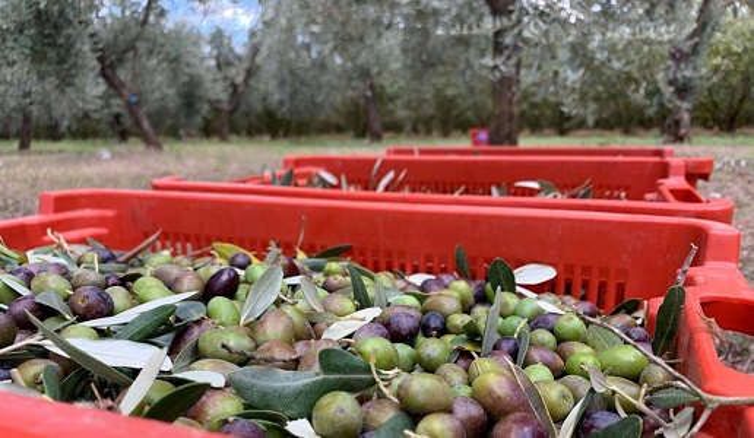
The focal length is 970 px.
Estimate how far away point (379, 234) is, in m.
0.605
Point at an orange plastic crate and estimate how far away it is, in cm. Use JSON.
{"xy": [485, 173], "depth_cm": 90.2}
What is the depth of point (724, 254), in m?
0.493
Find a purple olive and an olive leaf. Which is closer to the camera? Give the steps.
Purple olive: at (91, 302), depth ≈ 46.4 cm
Olive leaf: at (301, 383), depth ≈ 39.6 cm
Depths: 39.6 < 46.4
Answer: olive leaf
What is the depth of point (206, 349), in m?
0.434
